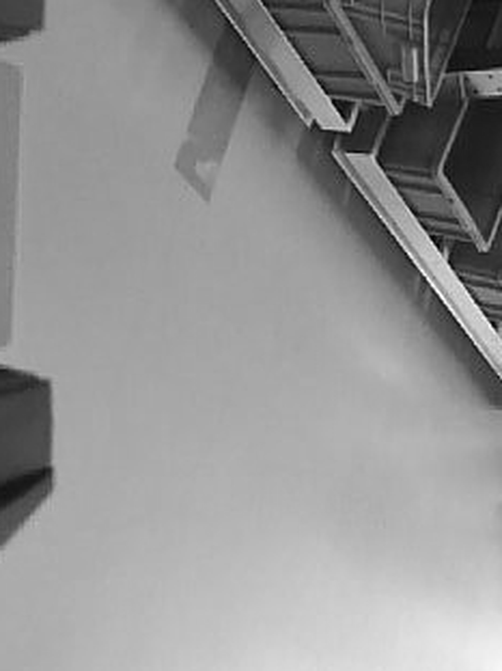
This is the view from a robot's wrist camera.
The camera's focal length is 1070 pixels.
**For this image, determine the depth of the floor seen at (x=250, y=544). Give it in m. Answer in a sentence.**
The distance from the camera to the floor seen at (x=250, y=544) comes out to 2.24m.

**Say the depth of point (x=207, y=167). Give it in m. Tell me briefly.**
Judging by eye, point (x=207, y=167) is 2.07m from the camera.

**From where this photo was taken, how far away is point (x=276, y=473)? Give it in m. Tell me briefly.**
The distance between the lens and point (x=276, y=473) is 2.33m.

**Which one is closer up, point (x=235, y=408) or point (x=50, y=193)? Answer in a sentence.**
The nearer to the camera, of point (x=235, y=408) and point (x=50, y=193), is point (x=50, y=193).

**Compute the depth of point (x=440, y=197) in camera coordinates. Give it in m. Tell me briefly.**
In this image, the depth of point (x=440, y=197) is roughly 2.23m.

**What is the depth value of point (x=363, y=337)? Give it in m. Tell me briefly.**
Point (x=363, y=337) sits 2.70m from the camera.

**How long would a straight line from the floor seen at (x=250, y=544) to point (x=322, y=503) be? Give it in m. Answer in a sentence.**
The straight-line distance between the floor seen at (x=250, y=544) and point (x=322, y=503) is 0.32m.

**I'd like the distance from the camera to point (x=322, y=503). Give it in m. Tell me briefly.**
The distance from the camera to point (x=322, y=503) is 2.51m.

